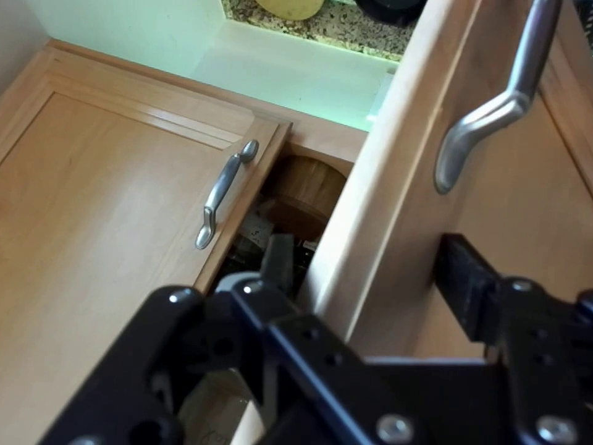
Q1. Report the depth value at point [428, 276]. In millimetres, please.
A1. 167 mm.

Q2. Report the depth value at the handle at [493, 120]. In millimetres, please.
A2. 146 mm.

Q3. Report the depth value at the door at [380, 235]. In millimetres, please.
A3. 144 mm.

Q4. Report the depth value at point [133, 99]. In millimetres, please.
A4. 517 mm.

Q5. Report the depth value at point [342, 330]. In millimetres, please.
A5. 136 mm.

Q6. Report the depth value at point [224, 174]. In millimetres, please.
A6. 431 mm.

